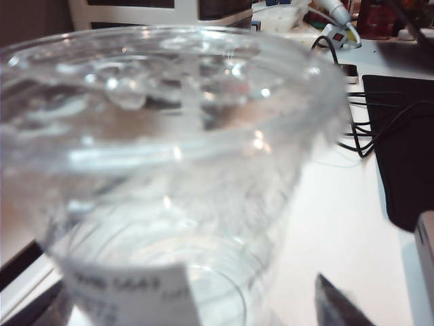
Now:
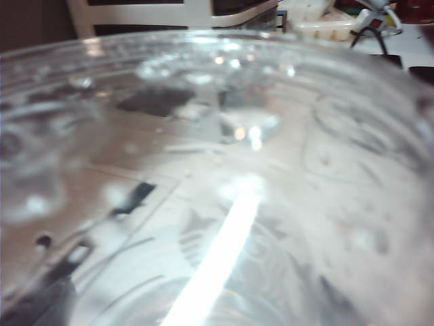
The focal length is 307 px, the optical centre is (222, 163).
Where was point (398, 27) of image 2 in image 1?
[358, 42]
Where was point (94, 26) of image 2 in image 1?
[91, 23]
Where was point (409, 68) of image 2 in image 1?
[362, 76]
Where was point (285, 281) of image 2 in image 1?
[253, 227]
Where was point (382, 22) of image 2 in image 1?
[343, 36]
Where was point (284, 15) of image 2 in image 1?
[258, 25]
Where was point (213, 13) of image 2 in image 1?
[198, 18]
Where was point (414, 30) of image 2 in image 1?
[371, 45]
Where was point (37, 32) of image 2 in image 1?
[40, 25]
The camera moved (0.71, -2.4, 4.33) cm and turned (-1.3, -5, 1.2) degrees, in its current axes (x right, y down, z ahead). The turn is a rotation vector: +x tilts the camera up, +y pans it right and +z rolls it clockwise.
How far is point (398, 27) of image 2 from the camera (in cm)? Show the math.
In image 1: (358, 42)
Lens distortion: small
Corrected for the turn = (358, 42) rotated by (1.3, 5, -1.2) degrees = (390, 25)
Disparity in x = 390 - 398 = -8 px, too small to triangulate
Depth by eye ≈ 61.6 cm
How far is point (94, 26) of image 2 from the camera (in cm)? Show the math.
In image 1: (91, 23)
Lens distortion: small
Corrected for the turn = (91, 23) rotated by (1.3, 5, -1.2) degrees = (118, 22)
Disparity in x = 118 - 94 = 24 px
Pixels from centre = 118 - 222 = -104 px
Depth = (focal length · move right - pixels from centre · move ahead) / disparity = (307 · 0.71 - (-104) · 4.33) / 24 = (217.97 - (-450.32)) / 24 = 668.29 / 24 = 27.8 cm
